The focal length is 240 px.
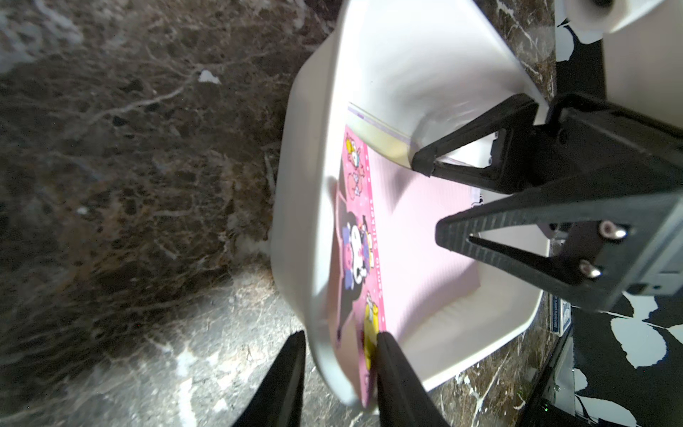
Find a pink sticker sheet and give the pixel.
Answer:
(417, 228)

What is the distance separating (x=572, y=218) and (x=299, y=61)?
0.148m

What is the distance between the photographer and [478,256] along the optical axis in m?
0.118

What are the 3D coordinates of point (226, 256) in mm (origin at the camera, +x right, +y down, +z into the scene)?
(-53, 22, 117)

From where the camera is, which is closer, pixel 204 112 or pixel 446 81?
pixel 204 112

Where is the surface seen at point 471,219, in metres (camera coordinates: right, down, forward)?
(0.062, 0.005, 0.109)

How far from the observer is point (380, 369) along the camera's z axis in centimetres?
8.1

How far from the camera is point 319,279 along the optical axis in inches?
2.80

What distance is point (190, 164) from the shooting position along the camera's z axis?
0.108 meters

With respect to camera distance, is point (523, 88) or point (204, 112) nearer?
point (204, 112)

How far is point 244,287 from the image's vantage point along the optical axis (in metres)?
0.122

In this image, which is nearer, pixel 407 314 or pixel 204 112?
pixel 204 112

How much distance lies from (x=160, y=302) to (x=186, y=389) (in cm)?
4.0

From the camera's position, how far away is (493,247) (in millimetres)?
115

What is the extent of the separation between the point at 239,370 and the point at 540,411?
1.743 ft

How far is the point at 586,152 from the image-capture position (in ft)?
0.382

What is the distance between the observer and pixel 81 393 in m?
0.088

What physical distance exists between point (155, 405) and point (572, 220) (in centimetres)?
18.5
